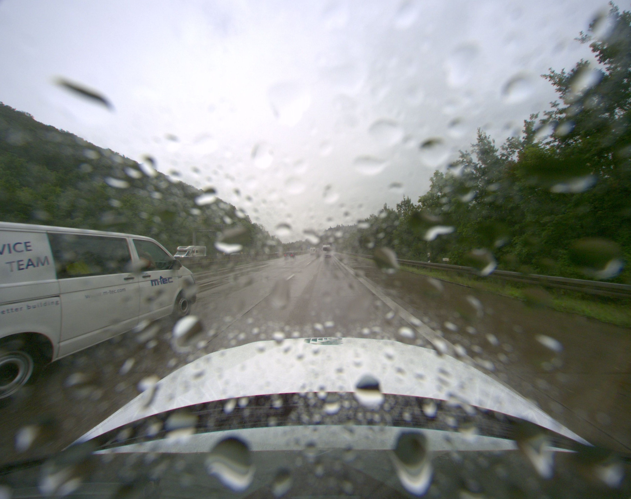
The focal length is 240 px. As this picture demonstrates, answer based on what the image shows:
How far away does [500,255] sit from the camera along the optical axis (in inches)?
552

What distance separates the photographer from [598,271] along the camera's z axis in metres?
8.31

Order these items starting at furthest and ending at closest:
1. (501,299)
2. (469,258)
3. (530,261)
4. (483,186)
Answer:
(483,186) > (469,258) > (530,261) > (501,299)

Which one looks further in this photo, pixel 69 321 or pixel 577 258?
pixel 577 258

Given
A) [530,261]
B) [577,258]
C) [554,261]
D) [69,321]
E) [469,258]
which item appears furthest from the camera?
[469,258]

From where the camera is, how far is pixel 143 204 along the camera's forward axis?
166 ft

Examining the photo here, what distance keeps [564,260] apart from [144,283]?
559 inches

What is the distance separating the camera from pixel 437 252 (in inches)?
908

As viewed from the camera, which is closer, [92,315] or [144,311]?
[92,315]

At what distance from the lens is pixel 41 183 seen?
37.1 metres

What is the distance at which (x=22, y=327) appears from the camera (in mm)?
2480

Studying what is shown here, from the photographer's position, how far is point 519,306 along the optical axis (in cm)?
684

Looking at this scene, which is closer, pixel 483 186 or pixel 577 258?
pixel 577 258

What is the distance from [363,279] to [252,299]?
627 centimetres

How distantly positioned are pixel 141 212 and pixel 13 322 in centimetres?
6059

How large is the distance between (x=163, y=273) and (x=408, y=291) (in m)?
7.35

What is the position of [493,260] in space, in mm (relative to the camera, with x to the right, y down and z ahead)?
(10534, 714, 14297)

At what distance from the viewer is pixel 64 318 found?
2.87 meters

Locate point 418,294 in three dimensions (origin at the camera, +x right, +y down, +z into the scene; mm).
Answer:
(3251, 1508, 7803)

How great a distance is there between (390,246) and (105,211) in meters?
48.7

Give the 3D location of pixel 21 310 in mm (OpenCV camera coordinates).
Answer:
(-3122, 641, 2468)

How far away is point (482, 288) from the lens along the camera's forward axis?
8445mm

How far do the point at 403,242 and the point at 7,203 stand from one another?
50305mm
